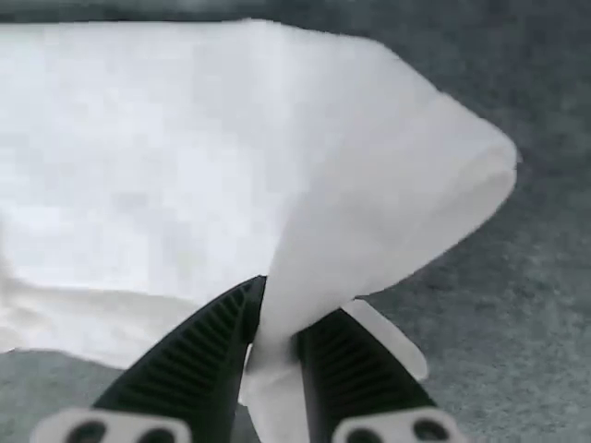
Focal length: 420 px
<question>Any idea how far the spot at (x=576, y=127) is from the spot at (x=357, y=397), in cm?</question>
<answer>approx. 12.4 cm</answer>
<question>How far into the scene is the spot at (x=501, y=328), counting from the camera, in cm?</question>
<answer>approx. 18.0 cm</answer>
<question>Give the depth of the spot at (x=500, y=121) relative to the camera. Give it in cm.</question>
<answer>approx. 14.5 cm</answer>
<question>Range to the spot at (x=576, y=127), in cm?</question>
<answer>approx. 14.5 cm</answer>
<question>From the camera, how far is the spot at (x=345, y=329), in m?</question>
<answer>approx. 0.108 m</answer>
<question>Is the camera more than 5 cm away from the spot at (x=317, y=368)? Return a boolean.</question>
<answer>true</answer>
